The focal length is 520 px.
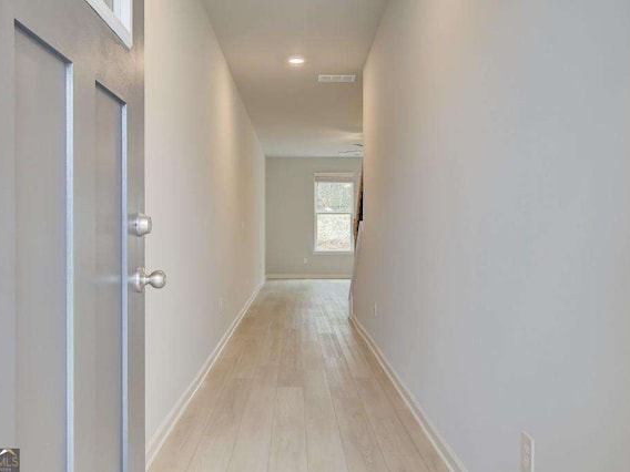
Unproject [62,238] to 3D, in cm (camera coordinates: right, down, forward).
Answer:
(-38, 0, 76)

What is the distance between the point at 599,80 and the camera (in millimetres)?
1085

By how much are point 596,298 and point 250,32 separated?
3633 millimetres

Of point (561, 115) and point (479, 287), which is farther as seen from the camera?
point (479, 287)

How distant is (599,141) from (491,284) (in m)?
0.69

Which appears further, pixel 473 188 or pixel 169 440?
pixel 169 440

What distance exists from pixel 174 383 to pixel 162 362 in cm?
29

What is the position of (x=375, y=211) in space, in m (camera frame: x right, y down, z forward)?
(0.50, -0.21, 4.26)

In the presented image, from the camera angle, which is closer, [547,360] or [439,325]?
[547,360]

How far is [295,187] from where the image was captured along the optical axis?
11.2 meters

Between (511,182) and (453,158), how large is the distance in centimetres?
61

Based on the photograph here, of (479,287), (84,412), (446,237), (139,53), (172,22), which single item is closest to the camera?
(84,412)

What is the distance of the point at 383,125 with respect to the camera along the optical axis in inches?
152

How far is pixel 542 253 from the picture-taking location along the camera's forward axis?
133cm

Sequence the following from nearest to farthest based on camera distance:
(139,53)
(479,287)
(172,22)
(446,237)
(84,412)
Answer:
(84,412), (139,53), (479,287), (446,237), (172,22)

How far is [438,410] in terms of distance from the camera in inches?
90.4

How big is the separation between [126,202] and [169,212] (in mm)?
1496

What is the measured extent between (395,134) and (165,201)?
63.9 inches

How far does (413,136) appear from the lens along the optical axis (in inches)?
112

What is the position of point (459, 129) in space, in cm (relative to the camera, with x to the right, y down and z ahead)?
(57, -42, 203)

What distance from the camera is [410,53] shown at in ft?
9.65

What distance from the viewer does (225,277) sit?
4.71 meters

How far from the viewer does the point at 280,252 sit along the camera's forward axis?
37.0 ft
